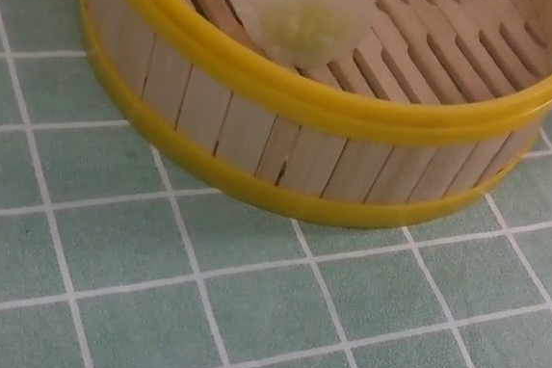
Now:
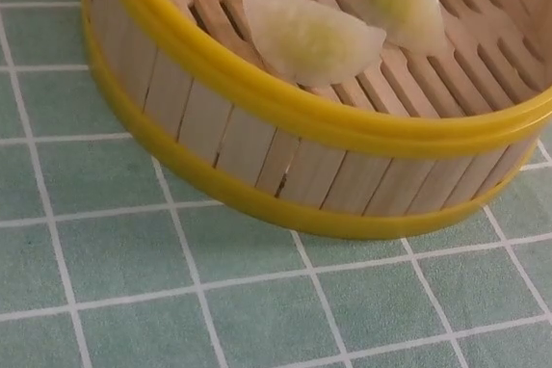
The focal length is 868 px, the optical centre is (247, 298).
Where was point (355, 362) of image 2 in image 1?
[356, 351]
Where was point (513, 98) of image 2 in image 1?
[515, 85]
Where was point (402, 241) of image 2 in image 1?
[403, 229]
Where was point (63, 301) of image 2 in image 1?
[61, 289]
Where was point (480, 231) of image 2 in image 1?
[481, 219]
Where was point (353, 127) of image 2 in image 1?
[353, 114]
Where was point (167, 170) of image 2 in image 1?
[165, 158]
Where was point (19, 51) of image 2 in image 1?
[17, 37]
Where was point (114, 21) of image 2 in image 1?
[111, 7]
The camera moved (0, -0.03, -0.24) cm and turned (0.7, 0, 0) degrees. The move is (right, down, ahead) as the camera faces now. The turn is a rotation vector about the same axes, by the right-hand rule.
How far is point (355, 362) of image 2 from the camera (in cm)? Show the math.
Match in image 1: (356, 351)
Lens distortion: small
Without the rotation = (356, 351) rotated by (-0.7, 0, 0) degrees = (356, 362)
Disparity in x = 356 - 355 = 1 px, too small to triangulate
Estimated depth ≈ 33.0 cm
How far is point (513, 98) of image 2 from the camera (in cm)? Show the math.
Match in image 1: (515, 85)
Lens distortion: small
Without the rotation = (515, 85) rotated by (-0.7, 0, 0) degrees = (514, 96)
Disparity in y = 96 - 98 = -2 px, too small to triangulate
Estimated depth ≈ 39.0 cm
